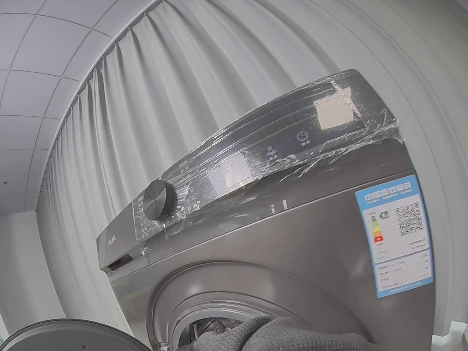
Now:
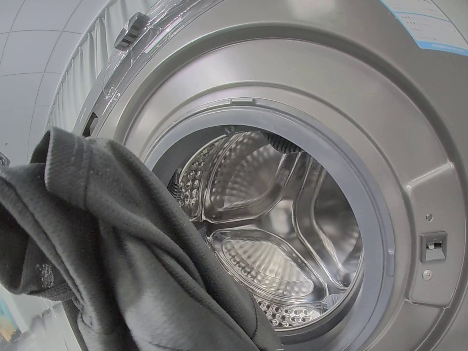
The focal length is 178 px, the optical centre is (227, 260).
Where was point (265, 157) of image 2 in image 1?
hidden
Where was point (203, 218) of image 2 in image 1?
hidden
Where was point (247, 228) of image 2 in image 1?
hidden
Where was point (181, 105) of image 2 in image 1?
[214, 292]
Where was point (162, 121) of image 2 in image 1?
[198, 294]
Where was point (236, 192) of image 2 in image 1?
hidden
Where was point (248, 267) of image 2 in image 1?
hidden
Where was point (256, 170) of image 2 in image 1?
hidden
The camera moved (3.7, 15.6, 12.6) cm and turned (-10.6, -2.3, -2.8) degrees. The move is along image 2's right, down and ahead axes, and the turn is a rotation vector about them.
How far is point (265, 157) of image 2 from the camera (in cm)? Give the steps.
Same point in image 1: hidden, so can't triangulate
Depth: about 39.2 cm
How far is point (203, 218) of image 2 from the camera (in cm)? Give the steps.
Same point in image 1: hidden, so can't triangulate
Depth: about 54.5 cm
